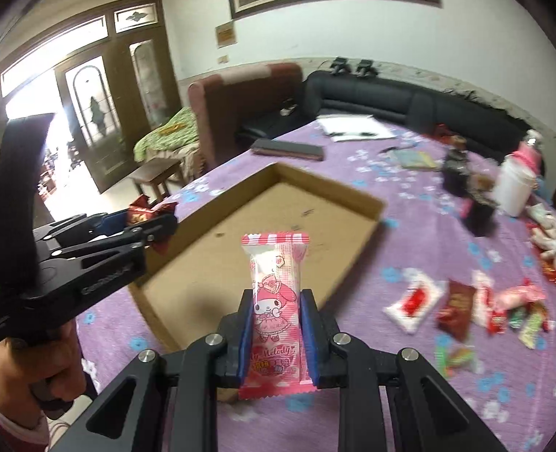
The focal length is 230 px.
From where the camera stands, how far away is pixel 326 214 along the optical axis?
1.057 ft

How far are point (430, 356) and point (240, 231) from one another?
0.930ft

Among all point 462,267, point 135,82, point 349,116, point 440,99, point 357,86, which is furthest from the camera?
point 135,82

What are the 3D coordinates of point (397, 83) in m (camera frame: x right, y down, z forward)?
(0.791, -0.957, 1.112)

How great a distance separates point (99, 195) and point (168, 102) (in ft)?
5.381

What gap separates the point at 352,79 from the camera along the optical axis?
1253mm

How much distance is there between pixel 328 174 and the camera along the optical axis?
40.6 centimetres

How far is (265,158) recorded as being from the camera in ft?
1.536

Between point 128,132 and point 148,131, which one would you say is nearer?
point 128,132

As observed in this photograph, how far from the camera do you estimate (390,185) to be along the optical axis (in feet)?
1.209

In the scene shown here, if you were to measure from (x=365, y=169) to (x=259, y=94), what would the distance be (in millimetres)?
1290

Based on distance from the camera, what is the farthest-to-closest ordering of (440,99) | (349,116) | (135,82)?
1. (135,82)
2. (440,99)
3. (349,116)

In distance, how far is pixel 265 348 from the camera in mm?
94

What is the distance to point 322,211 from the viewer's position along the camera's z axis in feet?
1.069

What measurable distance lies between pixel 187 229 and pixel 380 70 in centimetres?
171.5

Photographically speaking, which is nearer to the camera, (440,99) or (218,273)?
(218,273)

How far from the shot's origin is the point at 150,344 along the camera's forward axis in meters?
0.192

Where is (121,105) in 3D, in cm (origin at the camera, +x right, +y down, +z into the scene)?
(-202.5, -160.1, 207.9)

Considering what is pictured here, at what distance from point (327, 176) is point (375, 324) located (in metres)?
0.283

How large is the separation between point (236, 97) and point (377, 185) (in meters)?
1.246

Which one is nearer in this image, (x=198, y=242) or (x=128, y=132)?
(x=198, y=242)

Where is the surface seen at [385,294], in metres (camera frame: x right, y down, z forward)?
(0.119, 0.075, 0.220)

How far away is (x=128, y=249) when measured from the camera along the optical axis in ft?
0.351
